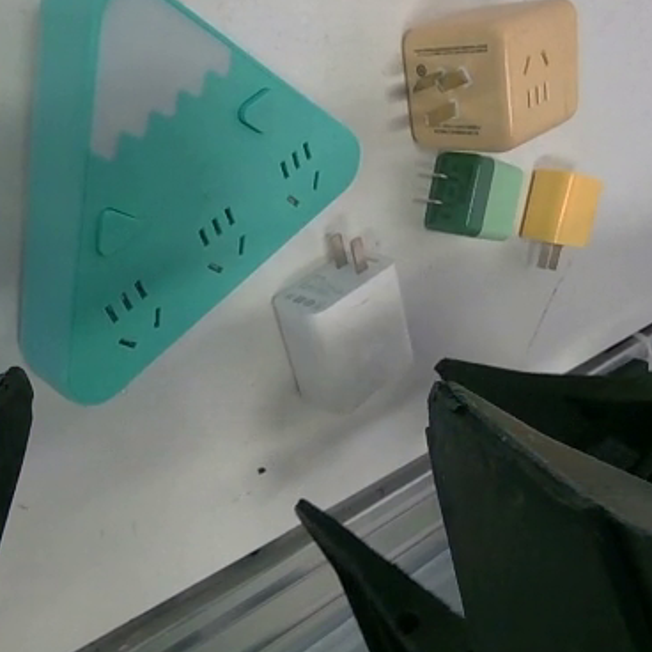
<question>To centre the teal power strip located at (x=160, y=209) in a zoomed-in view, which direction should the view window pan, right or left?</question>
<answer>left</answer>
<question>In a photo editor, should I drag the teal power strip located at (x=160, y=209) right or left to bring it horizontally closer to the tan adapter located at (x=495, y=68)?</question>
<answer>right</answer>
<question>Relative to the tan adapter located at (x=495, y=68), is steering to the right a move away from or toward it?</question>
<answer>toward</answer>
